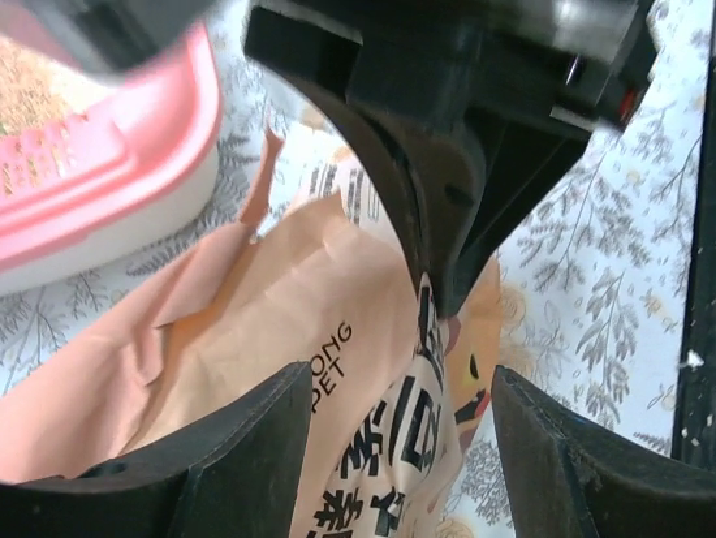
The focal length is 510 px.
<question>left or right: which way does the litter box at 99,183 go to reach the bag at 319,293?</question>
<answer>right</answer>
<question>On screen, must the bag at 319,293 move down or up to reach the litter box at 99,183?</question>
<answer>up</answer>
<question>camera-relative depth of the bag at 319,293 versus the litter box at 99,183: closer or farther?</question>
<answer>closer</answer>
